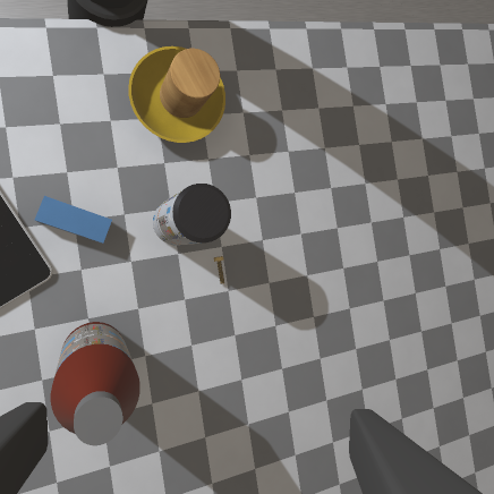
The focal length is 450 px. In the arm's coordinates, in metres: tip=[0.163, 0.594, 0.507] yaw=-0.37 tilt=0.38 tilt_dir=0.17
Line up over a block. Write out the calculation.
Block: at (73, 220)
Going straight down, the gripper lands at: (111, 290)
Offset right in the image: about -0.042 m
Offset up in the image: about 0.074 m
Image right, in the arm's axes = (cos(yaw), sin(yaw)) = (cos(-0.37), sin(-0.37)) = (0.932, -0.362)
Image up, in the arm's axes = (-sin(yaw), cos(yaw)) = (0.362, 0.932)
Move = offset right * image right + offset up * image up = -0.042 * (0.932, -0.362) + 0.074 * (0.362, 0.932) = (-0.012, 0.084) m
Goal = tip + move = (0.163, 0.594) + (-0.012, 0.084) = (0.151, 0.678) m
Distance to move = sqrt((-0.012)^2 + 0.084^2) = 0.085 m
Lined up already (within 0.02 m)? 0.085 >= 0.02, so no
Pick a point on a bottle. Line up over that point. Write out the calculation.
Bottle: at (95, 382)
Going straight down, the gripper lands at: (111, 290)
Offset right in the image: about -0.018 m
Offset up in the image: about -0.049 m
Image right, in the arm's axes = (cos(yaw), sin(yaw)) = (cos(-0.37), sin(-0.37)) = (0.932, -0.362)
Image up, in the arm's axes = (-sin(yaw), cos(yaw)) = (0.362, 0.932)
Move = offset right * image right + offset up * image up = -0.018 * (0.932, -0.362) + (-0.049) * (0.362, 0.932) = (-0.035, -0.039) m
Goal = tip + move = (0.163, 0.594) + (-0.035, -0.039) = (0.128, 0.555) m
Distance to move = sqrt((-0.035)^2 + (-0.039)^2) = 0.052 m
Lined up already (within 0.02 m)? 0.052 >= 0.02, so no
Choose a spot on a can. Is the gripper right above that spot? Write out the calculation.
Can: at (193, 215)
Going straight down, the gripper lands at: (111, 290)
Offset right in the image: about 0.059 m
Offset up in the image: about 0.075 m
Image right, in the arm's axes = (cos(yaw), sin(yaw)) = (cos(-0.37), sin(-0.37)) = (0.932, -0.362)
Image up, in the arm's axes = (-sin(yaw), cos(yaw)) = (0.362, 0.932)
Move = offset right * image right + offset up * image up = 0.059 * (0.932, -0.362) + 0.075 * (0.362, 0.932) = (0.082, 0.049) m
Goal = tip + move = (0.163, 0.594) + (0.082, 0.049) = (0.245, 0.643) m
Distance to move = sqrt(0.082^2 + 0.049^2) = 0.096 m
Lined up (within 0.02 m)? 0.096 >= 0.02, so no
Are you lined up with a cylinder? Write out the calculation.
Cylinder: at (189, 83)
Going straight down, the gripper lands at: (111, 290)
Offset right in the image: about 0.063 m
Offset up in the image: about 0.213 m
Image right, in the arm's axes = (cos(yaw), sin(yaw)) = (cos(-0.37), sin(-0.37)) = (0.932, -0.362)
Image up, in the arm's axes = (-sin(yaw), cos(yaw)) = (0.362, 0.932)
Move = offset right * image right + offset up * image up = 0.063 * (0.932, -0.362) + 0.213 * (0.362, 0.932) = (0.136, 0.176) m
Goal = tip + move = (0.163, 0.594) + (0.136, 0.176) = (0.299, 0.770) m
Distance to move = sqrt(0.136^2 + 0.176^2) = 0.222 m
Lined up (within 0.02 m)? 0.222 >= 0.02, so no
